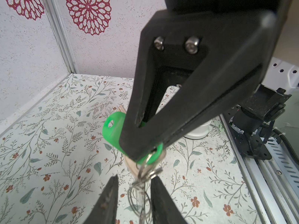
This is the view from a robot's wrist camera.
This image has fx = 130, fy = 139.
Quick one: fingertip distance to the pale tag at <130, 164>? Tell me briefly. roughly 1.3 inches
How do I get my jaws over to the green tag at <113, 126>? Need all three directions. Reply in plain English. 0.5 inches left, 1.5 inches up and 0.5 inches forward in the gripper frame.
